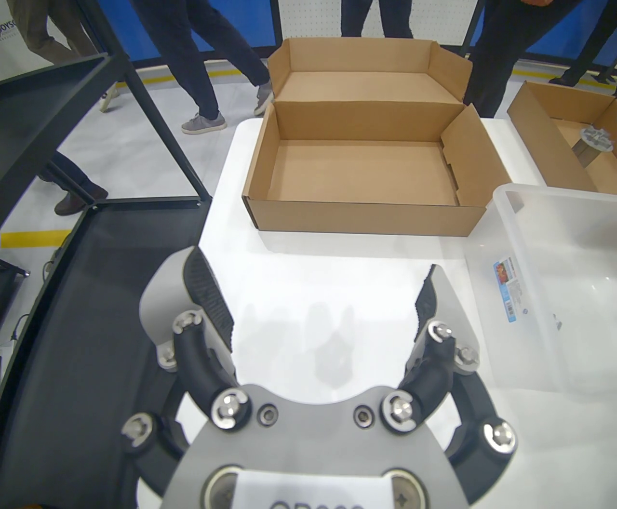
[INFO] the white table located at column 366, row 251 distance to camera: 300 millimetres
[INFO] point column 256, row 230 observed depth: 323 millimetres
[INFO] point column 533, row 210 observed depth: 246 millimetres
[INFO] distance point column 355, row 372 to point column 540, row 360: 155 millimetres
